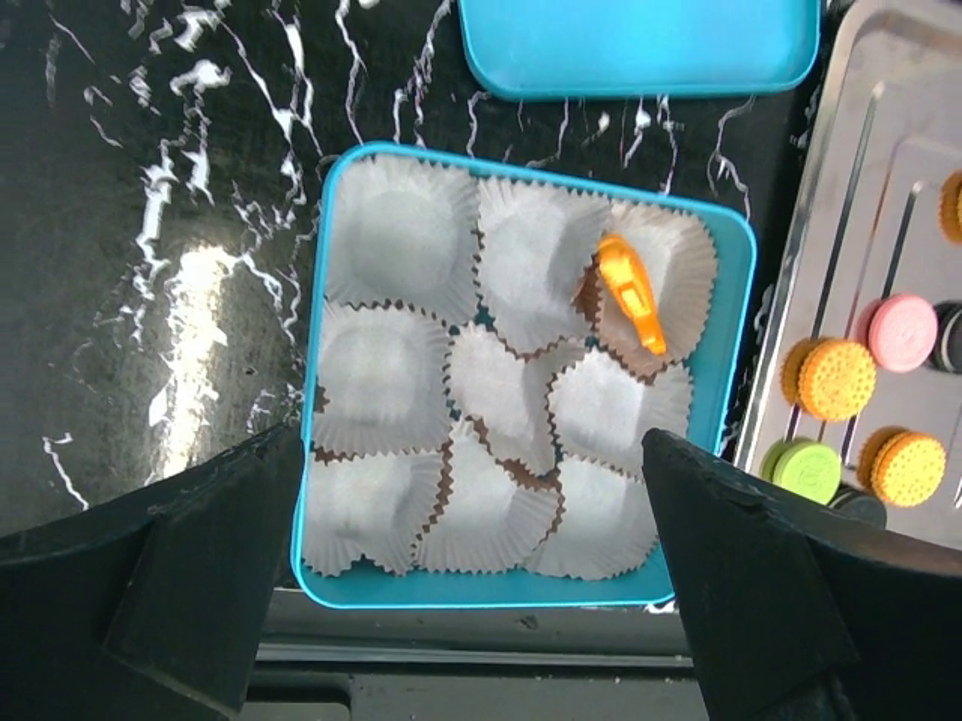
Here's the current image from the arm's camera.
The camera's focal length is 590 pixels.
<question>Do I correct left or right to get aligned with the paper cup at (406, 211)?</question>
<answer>left</answer>
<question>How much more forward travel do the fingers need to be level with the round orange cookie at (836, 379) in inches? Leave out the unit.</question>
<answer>5.1</answer>
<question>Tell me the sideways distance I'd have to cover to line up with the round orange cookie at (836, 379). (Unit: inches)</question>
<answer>right 8.0</answer>
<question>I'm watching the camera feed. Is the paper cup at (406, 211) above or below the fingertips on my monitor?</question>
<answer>above</answer>
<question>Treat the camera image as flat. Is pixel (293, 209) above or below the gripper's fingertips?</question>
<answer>above</answer>
